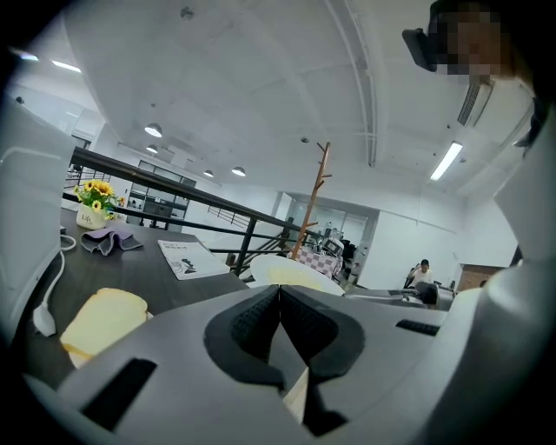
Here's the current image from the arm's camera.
Would you say the spot at pixel (272, 105) is behind the spot at pixel (270, 141), depth-wise, from the camera's view? Reply YES or NO.
NO
Is the spot at pixel (324, 242) further away from the camera than the spot at pixel (201, 129)? Reply YES or NO.
NO
Compare the depth of the spot at pixel (339, 250) and the spot at pixel (353, 281); which is closer to the camera?
the spot at pixel (339, 250)
What's the depth to the spot at pixel (381, 247)? No need to be exact. Spell it out.
two hundred eighty-two centimetres
Estimate the distance that separates the spot at pixel (324, 242) and the spot at pixel (272, 105). No need to be exact. Spell it out.
three hundred eighteen centimetres
Give me the direct distance from the spot at pixel (339, 250) to the spot at pixel (381, 247). No need to be exact. Spell it out.
one hundred ninety-seven centimetres
